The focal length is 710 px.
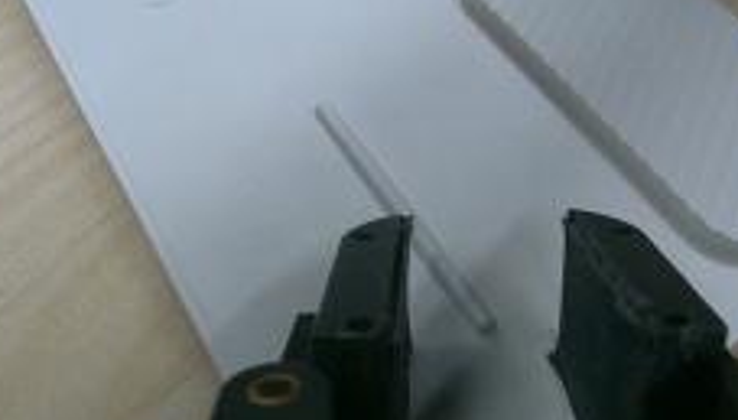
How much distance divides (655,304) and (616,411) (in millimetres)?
13

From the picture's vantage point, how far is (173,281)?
0.405 ft

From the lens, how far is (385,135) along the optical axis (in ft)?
0.44

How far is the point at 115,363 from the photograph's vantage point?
0.424ft

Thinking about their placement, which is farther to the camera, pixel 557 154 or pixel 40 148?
pixel 40 148

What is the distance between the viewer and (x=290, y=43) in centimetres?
14.7

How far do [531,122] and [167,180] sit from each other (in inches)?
2.69

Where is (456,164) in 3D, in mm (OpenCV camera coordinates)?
(16, -8, 128)

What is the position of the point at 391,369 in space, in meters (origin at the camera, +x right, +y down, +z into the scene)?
(0.002, 0.016, 0.072)

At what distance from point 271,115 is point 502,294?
57mm

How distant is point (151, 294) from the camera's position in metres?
0.14

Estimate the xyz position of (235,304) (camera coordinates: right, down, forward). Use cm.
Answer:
(-2.2, 1.6, 11.9)

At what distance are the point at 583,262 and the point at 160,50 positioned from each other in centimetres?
10.2

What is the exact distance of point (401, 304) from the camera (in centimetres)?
8.0

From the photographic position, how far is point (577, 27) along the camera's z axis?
137 mm

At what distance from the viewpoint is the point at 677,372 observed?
68 mm

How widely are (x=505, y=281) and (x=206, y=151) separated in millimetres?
61

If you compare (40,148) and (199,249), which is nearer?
(199,249)

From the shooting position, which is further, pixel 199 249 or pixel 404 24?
pixel 404 24

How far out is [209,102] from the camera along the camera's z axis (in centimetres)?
14.1
